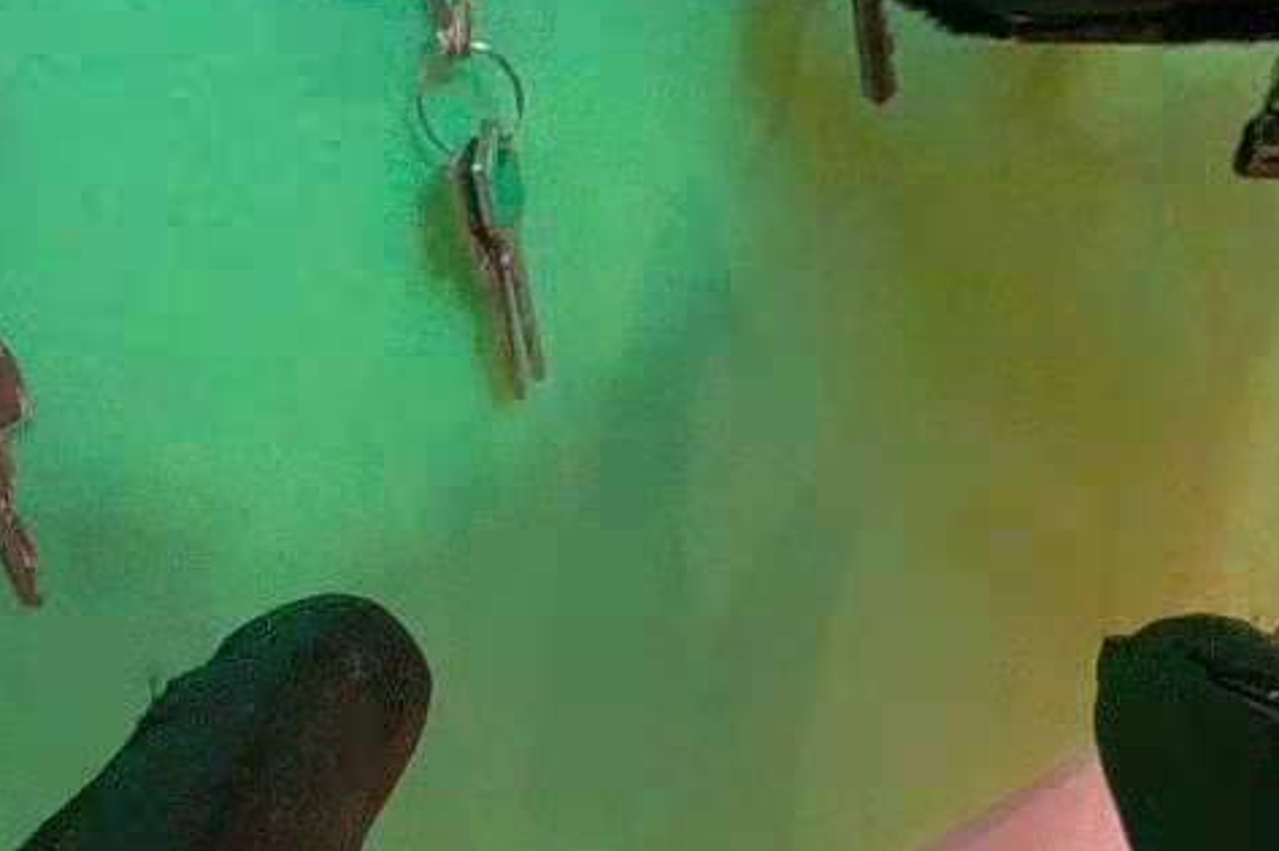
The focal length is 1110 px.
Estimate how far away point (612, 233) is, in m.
0.22
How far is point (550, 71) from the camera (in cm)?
19.6
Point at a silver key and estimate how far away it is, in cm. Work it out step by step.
Location: (490, 179)
Edge pixels: (481, 129), (519, 396)
Size in pixels = √((519 - 481)² + (396 - 129)²) = 270 px
Physical size ≈ 5.1 cm
Depth = focal length · physical size / size in pixels = 1110 · 5.1 / 270 = 21.0 cm
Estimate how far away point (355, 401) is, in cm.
20.4
